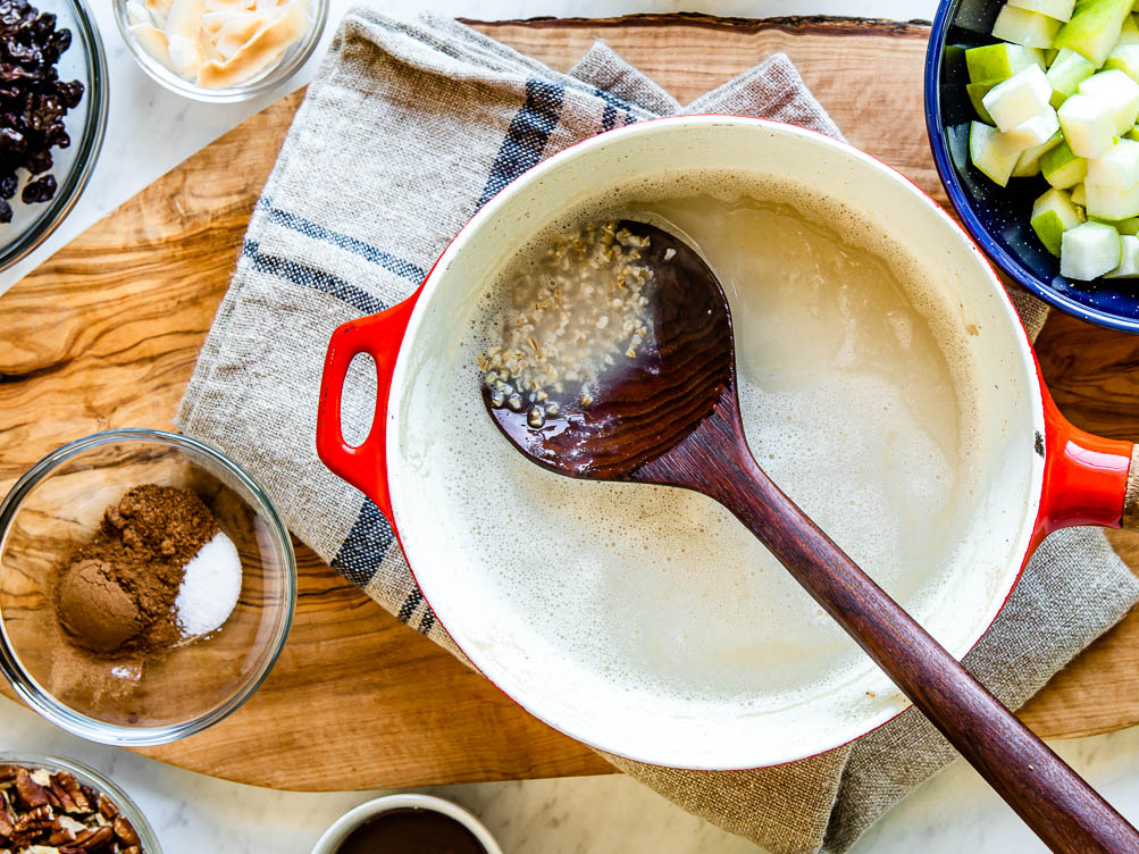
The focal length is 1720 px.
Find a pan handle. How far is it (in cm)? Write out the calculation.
Position in the image: (328, 401)
Edge pixels: (353, 485), (373, 314)
Apparent span = √((373 - 353)² + (485 - 314)²) = 172 px
True span ≈ 4.9 cm
Distance from the camera = focal length · true span / apparent span = 1720 · 4.9 / 172 = 49.0 cm
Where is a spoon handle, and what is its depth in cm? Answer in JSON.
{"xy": [977, 722], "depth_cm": 44.6}
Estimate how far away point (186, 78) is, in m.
0.593
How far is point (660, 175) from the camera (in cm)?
52.3
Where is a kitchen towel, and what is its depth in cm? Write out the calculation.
Position in the image: (387, 235)
Edge pixels: (292, 140), (953, 753)
Apparent span = √((953 - 292)² + (753 - 140)²) = 901 px
True span ≈ 29.1 cm
Distance from the camera = focal length · true span / apparent span = 1720 · 29.1 / 901 = 55.6 cm
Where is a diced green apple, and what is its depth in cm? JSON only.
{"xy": [1098, 21], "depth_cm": 53.4}
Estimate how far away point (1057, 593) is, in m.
0.557
